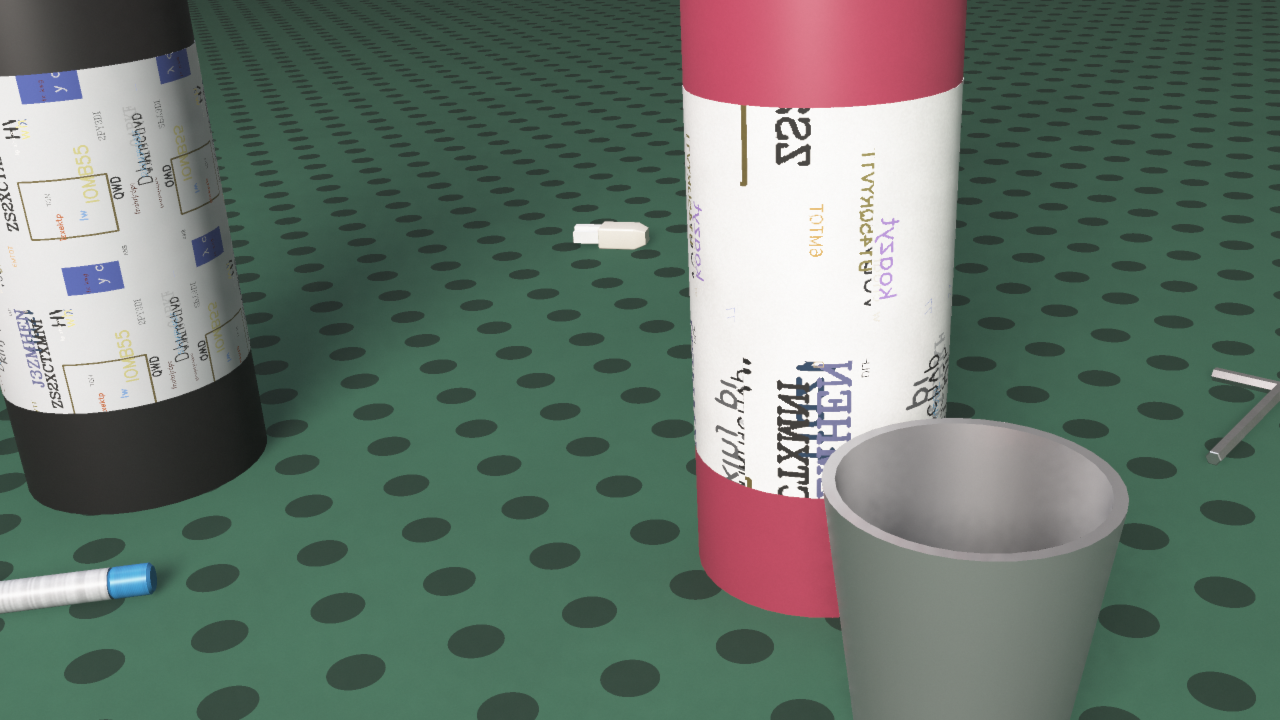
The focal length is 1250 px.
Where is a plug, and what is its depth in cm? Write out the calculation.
Location: (613, 235)
Endpoints: (573, 236), (648, 236)
Apparent size = 648 - 573 = 75 px
Actual size ≈ 4.3 cm
Distance = focal length × actual size / apparent size = 1250 × 4.3 / 75 = 71.7 cm
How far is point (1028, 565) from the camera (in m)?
0.248
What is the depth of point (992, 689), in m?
0.264
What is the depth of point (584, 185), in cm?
83.5
